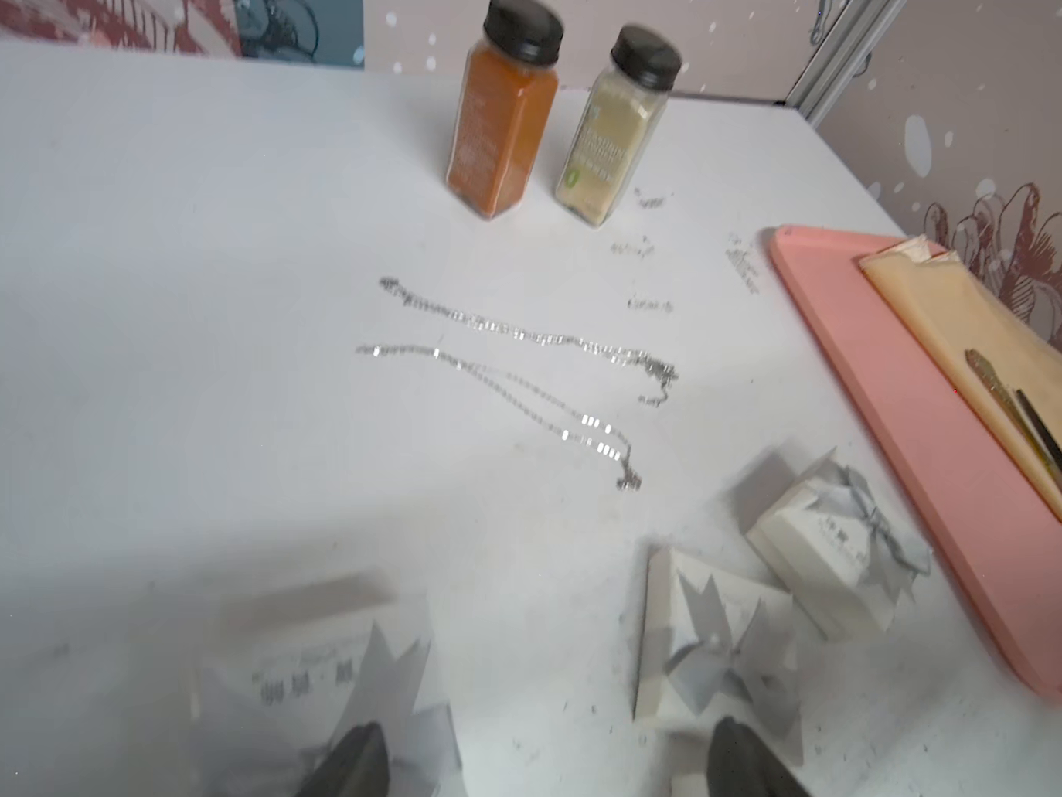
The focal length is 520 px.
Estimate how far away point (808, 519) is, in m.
0.270
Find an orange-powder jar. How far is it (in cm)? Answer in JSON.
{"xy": [510, 85], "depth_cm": 28.7}
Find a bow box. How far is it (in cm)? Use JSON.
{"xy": [721, 623], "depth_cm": 24.0}
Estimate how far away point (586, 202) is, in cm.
37.8
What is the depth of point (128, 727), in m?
0.174
